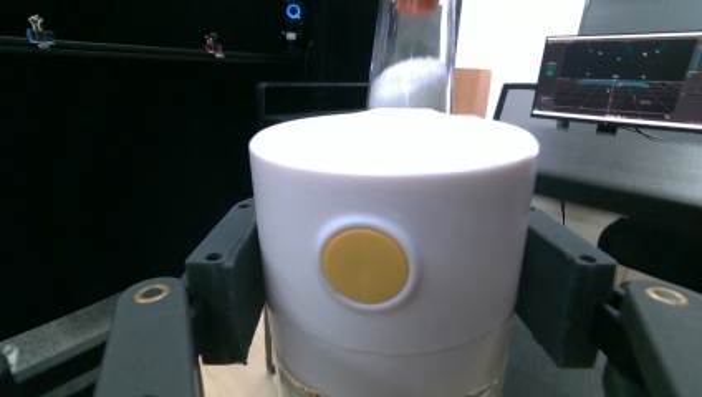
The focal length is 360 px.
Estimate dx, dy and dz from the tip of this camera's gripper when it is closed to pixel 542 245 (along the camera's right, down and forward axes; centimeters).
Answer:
(3.3, 0.4, -3.5)

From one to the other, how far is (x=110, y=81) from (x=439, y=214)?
53.13 inches

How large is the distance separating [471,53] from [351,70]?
2.746 m

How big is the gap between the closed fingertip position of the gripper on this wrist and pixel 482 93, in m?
4.005

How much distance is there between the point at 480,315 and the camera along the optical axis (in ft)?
0.226

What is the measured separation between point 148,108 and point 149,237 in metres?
0.459

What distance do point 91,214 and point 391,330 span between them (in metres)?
1.358

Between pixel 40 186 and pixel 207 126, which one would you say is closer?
pixel 40 186

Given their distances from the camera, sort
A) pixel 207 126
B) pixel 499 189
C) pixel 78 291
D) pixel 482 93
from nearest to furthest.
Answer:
pixel 499 189 < pixel 78 291 < pixel 207 126 < pixel 482 93

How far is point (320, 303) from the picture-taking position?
0.220 feet

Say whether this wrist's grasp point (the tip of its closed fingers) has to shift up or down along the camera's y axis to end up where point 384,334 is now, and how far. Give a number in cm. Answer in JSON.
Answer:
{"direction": "down", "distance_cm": 1.8}

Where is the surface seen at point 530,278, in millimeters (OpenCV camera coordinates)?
(41, 18, 82)

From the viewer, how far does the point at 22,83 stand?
94.6cm

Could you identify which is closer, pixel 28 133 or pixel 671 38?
pixel 28 133

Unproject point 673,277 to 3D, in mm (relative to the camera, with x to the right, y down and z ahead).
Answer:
(648, 159, 718)

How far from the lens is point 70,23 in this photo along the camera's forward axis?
3.335 ft

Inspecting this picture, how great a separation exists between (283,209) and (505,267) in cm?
4.4

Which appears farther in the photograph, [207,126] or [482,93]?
[482,93]

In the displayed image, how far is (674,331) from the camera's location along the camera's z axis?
54mm

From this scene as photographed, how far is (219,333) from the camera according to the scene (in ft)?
0.240

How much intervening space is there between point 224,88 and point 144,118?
13.41 inches

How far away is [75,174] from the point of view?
3.550 ft

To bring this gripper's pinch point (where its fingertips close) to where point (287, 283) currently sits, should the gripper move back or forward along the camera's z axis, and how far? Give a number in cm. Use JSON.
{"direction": "back", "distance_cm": 4.1}

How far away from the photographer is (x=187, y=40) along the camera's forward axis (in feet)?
4.249

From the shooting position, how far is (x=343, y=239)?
61mm

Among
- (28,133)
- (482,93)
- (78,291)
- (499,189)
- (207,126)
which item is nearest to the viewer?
(499,189)

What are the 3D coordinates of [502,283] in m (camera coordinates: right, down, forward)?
(0.030, 0.017, 0.071)
